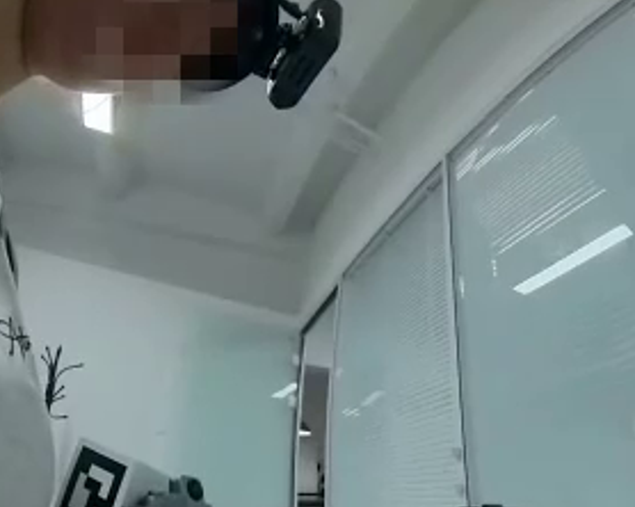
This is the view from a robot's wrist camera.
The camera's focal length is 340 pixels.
which one is more distant pixel (620, 156) or pixel (487, 227)
Answer in a sentence.
Answer: Depth comparison of pixel (620, 156) and pixel (487, 227): the farther is pixel (487, 227).
Judging from the image, how far is pixel (487, 227) from pixel (336, 398)? Answer in a sentence.
Answer: The Euclidean distance from pixel (487, 227) to pixel (336, 398) measures 1206 mm.
is the camera less than 1000 mm away from pixel (336, 398)
Return a boolean.
Answer: false
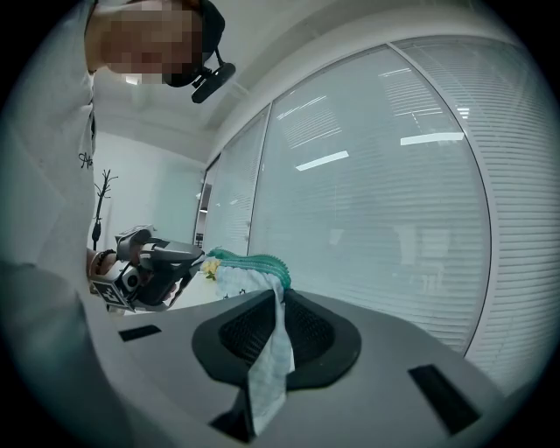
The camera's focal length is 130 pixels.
which one is more distant pixel (227, 141) or pixel (372, 269)
Answer in a sentence.
Answer: Depth comparison of pixel (227, 141) and pixel (372, 269): the farther is pixel (227, 141).
Judging from the image, how far is pixel (227, 141) from pixel (223, 176)? Answer in a sentence.
Answer: The Euclidean distance from pixel (227, 141) to pixel (223, 176) measures 646 mm.
is the camera less than 1000 mm away from pixel (276, 150)
Return a boolean.
Answer: true
